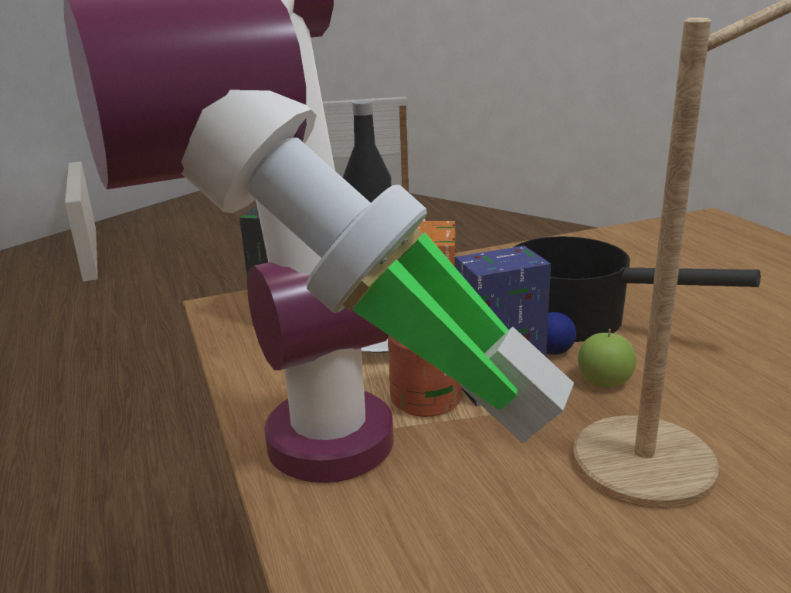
Prompt: Out of the pot seen at (608, 292) and the block seen at (531, 384), which one is the farther away?
Response: the pot

Prompt: So how far away from us is the spot at (684, 408) in this picture? Report lengths in mm. Roughly is fine.
Response: approx. 865 mm

Prompt: How far is the spot at (687, 210) from where the picture was taken? Report lengths in mm. Roughly is fine.
Response: approx. 3625 mm

Prompt: How much distance separates the camera from the ball seen at (559, 333)? Report lengths in mm. Roughly is fine.
Response: approx. 959 mm

Prompt: Say the depth of the spot at (355, 469). Report lengths in mm. Roughly is fine.
Response: approx. 761 mm

Prompt: Tell me which of the spot at (521, 79) and the spot at (692, 479) is more distant from the lens.
Response: the spot at (521, 79)

Prompt: From where this photo was taken, how far away is the spot at (756, 1)? Report lengths in mm. Roughly is fine.
Response: approx. 3136 mm

